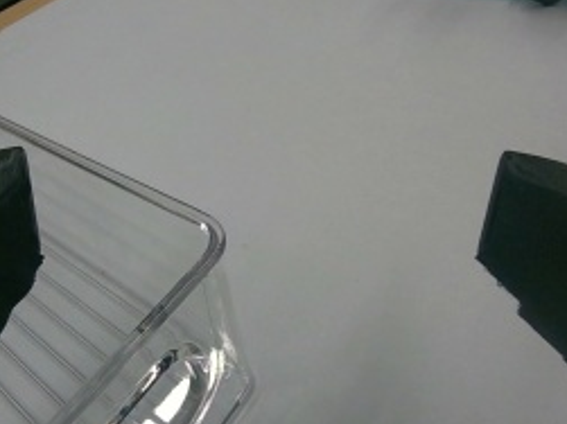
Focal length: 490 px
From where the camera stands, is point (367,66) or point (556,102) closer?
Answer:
point (556,102)
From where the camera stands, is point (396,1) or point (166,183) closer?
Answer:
point (166,183)
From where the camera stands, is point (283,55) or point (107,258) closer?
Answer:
point (107,258)
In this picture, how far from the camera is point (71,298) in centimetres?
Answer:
19.6
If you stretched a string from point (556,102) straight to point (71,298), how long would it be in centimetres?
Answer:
24.6
